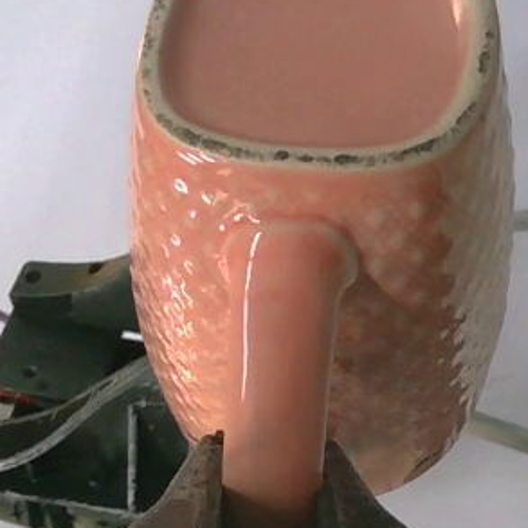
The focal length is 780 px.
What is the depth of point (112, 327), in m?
0.33
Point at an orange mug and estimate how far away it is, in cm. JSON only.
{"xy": [323, 134], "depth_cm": 10.1}
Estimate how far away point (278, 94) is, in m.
0.10
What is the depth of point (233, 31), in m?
0.11
